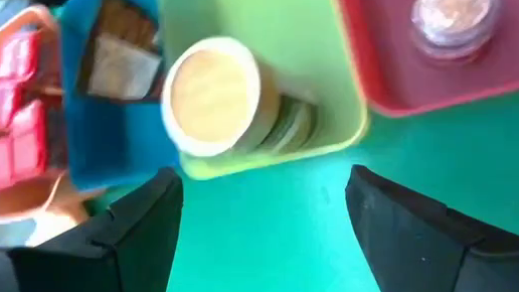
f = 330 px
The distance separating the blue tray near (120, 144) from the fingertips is 263 mm.
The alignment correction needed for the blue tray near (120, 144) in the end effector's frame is 129 mm left and 78 mm down.
